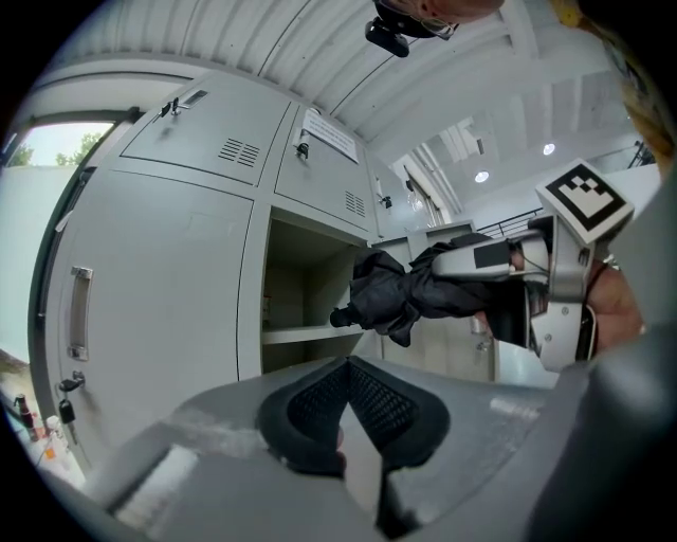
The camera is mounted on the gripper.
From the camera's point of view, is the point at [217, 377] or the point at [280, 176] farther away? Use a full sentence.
Comparing how far the point at [280, 176] and the point at [217, 377] are from the camera, the farther is the point at [280, 176].
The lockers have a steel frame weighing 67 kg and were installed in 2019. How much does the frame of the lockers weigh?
The frame of the lockers weighs 67 kg.
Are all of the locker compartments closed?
No, one of the compartments is open.
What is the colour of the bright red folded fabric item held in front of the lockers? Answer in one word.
Black
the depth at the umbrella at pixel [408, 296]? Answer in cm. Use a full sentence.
The camera is separated from the umbrella at pixel [408, 296] by 17.5 cm.
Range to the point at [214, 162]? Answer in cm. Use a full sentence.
From the lens, the point at [214, 162] is about 19.4 cm away.
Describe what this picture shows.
A fisheye view from a hand-held gripper shows a crumpled black item, likely a folded umbrella, held by another gripper in front of an open compartment in a set of grey lockers.
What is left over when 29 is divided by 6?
The remainder is 5.
